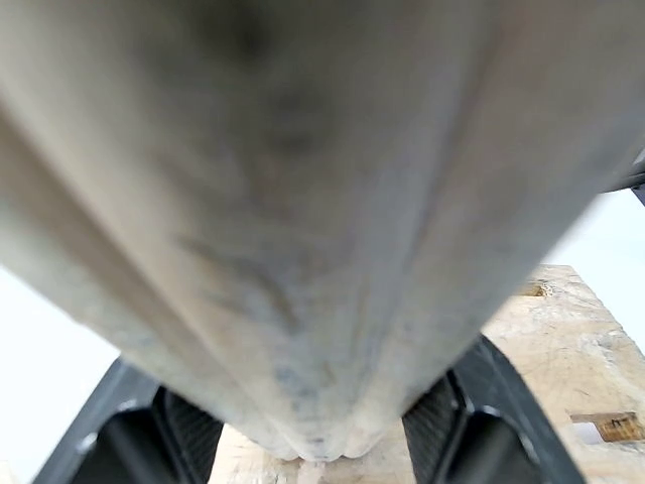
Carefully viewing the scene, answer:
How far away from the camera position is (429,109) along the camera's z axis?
1.27 inches

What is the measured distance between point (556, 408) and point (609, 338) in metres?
0.046

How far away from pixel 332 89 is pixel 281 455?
0.097 m

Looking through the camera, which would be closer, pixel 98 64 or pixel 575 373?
pixel 98 64

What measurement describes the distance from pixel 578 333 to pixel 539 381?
0.034 metres

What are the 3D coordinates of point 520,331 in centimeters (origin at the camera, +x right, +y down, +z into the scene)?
(8.8, 3.2, 13.8)

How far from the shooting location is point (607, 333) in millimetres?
134

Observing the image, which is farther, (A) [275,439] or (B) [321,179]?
(A) [275,439]

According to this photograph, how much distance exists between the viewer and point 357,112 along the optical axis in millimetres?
32

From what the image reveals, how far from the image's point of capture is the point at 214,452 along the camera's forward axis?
0.074 metres

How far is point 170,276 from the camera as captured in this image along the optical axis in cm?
4.3

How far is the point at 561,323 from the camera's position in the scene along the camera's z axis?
139 millimetres

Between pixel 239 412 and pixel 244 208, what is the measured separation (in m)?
0.050

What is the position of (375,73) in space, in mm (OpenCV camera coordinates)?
(5, -19, 30)

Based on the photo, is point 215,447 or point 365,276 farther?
point 215,447

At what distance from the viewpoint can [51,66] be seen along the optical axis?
0.030 meters

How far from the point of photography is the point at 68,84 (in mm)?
31

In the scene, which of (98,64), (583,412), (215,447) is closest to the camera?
(98,64)

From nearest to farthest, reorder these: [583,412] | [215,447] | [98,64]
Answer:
[98,64] < [215,447] < [583,412]

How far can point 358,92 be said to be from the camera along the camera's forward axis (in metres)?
0.031

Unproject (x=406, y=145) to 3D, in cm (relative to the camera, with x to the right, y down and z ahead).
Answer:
(0.9, -1.3, 3.4)

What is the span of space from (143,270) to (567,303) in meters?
0.178

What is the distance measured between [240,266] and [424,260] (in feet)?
0.083
